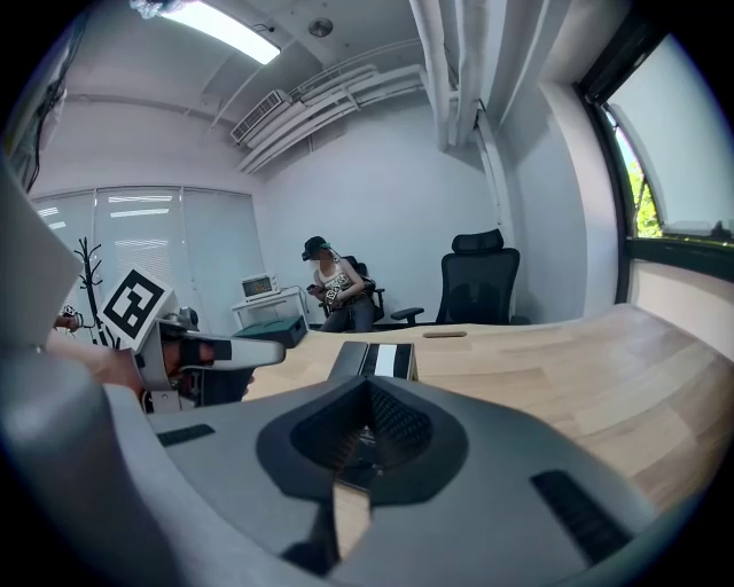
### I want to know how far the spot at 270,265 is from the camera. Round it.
roughly 253 centimeters

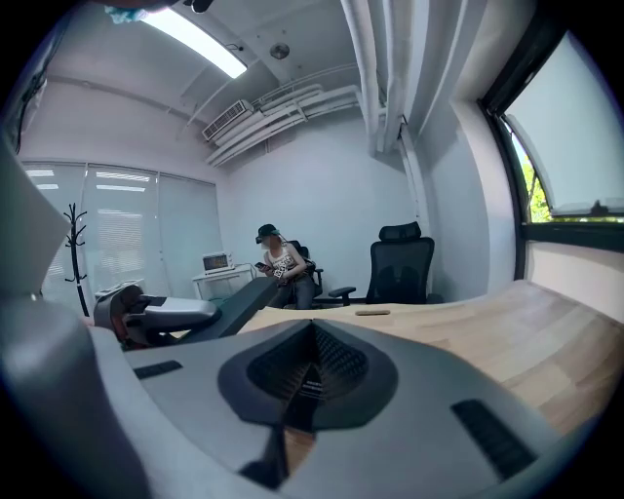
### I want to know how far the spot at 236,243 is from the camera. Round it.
roughly 250 centimeters

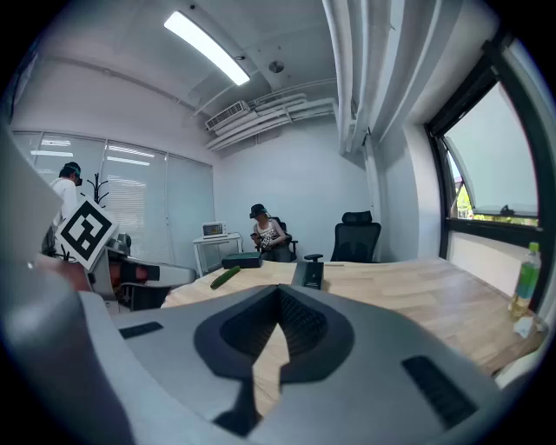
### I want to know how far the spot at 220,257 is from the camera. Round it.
roughly 276 centimeters

